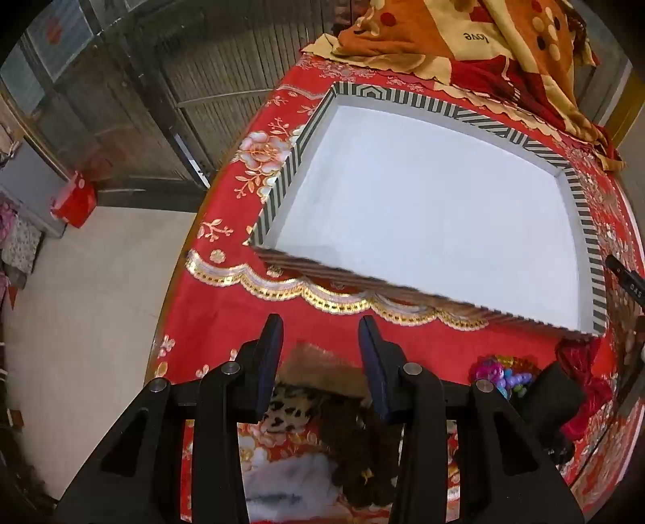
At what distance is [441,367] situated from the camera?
15.5cm

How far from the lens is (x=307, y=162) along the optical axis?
0.732 ft

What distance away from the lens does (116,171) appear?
1.164 metres

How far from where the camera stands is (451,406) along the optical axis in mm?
64

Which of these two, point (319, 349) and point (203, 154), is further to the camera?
point (203, 154)

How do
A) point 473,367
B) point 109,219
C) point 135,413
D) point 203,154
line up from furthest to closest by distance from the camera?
1. point 109,219
2. point 203,154
3. point 473,367
4. point 135,413

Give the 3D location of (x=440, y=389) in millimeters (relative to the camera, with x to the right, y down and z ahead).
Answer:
(39, 40, 66)

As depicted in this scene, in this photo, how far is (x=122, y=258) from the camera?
3.865ft

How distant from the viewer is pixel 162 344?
162 mm

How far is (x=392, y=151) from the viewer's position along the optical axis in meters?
0.229

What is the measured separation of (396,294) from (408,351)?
44mm

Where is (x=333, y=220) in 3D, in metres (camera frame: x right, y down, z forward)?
(0.012, -0.036, 0.203)

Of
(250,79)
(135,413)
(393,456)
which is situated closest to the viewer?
(135,413)

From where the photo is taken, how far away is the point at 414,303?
0.571 feet

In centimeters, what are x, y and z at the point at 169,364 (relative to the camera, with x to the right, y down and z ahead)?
(-11.9, 8.0, 15.9)

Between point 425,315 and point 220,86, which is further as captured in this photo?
point 220,86

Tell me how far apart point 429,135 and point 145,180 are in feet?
5.367

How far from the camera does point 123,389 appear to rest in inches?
34.99

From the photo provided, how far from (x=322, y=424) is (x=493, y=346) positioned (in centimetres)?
14.2

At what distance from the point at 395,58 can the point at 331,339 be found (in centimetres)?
43.8

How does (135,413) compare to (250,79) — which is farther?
(250,79)

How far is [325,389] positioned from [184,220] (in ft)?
4.466

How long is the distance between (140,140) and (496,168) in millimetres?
1336
